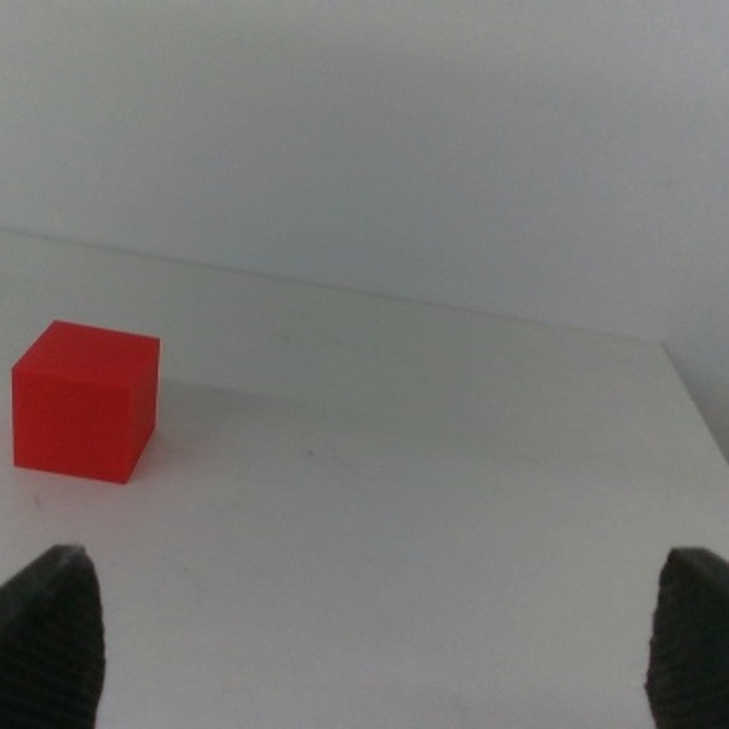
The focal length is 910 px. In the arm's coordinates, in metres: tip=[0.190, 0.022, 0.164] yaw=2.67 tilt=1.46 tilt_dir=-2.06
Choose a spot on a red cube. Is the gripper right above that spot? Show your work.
Red cube: at (84, 375)
Where the gripper would land: below the picture
Gap right in the picture: about -0.096 m
Gap up in the picture: about 0.256 m
Picture right, in the arm's axes = (cos(yaw), sin(yaw)) = (cos(2.67), sin(2.67)) = (-0.891, 0.454)
Picture up, in the arm's axes = (-sin(yaw), cos(yaw)) = (-0.454, -0.891)
Move = gap right * picture right + gap up * picture up = -0.096 * (-0.891, 0.454) + 0.256 * (-0.454, -0.891) = (-0.031, -0.272) m
Target = tip + move = (0.190, 0.022) + (-0.031, -0.272) = (0.159, -0.250) m
Length of the move = sqrt((-0.031)^2 + (-0.272)^2) = 0.274 m
Lined up (within 0.02 m)? 0.274 >= 0.02, so no
